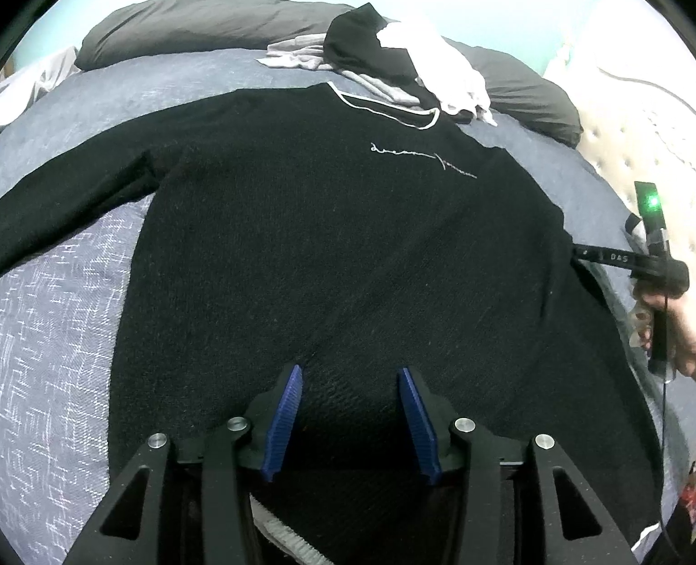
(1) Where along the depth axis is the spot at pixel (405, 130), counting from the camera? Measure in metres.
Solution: Around 0.302m.
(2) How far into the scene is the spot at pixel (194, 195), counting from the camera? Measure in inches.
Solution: Around 5.7in.
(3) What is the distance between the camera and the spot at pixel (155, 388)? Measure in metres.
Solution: 0.092m from the camera.
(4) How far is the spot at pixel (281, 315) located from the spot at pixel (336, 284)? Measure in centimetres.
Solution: Looks like 3.4cm.
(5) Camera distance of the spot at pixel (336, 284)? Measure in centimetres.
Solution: I'd say 14.5cm.
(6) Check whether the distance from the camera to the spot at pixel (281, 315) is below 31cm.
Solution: yes
